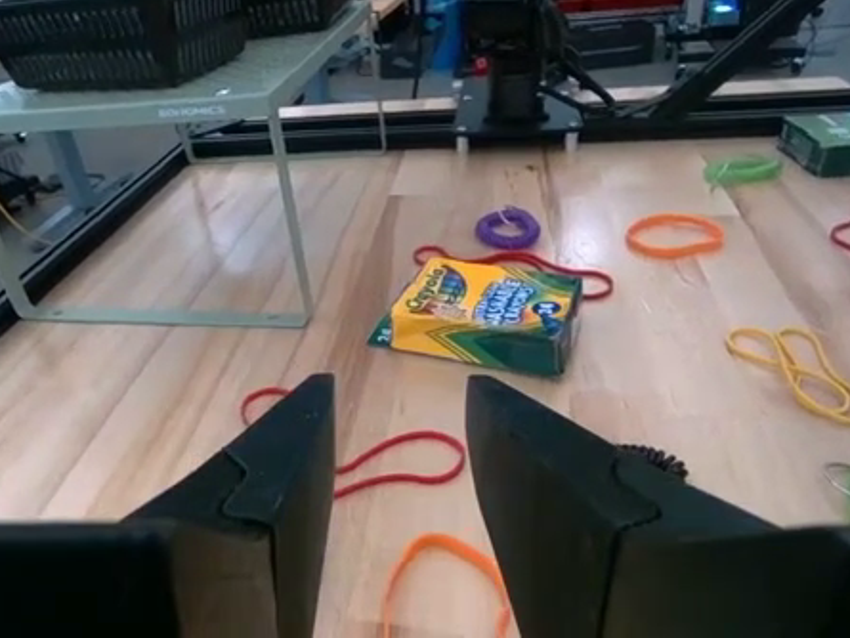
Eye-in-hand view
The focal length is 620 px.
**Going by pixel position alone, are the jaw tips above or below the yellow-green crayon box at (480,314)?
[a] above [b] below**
b

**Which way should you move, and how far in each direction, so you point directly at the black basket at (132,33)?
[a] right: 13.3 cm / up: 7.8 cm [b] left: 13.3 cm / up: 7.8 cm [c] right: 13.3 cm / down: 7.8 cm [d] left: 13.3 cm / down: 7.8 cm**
b

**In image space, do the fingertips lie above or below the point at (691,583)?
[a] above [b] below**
a

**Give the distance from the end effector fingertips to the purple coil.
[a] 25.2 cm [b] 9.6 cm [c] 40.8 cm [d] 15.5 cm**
c

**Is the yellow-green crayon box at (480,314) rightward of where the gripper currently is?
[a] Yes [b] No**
a

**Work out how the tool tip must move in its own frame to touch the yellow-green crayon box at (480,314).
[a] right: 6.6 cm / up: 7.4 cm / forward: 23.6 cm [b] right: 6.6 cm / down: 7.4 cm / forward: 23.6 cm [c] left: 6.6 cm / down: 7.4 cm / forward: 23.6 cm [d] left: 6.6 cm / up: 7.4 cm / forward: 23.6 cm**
b

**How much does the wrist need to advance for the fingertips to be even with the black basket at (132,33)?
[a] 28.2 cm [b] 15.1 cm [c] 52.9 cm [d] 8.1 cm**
a

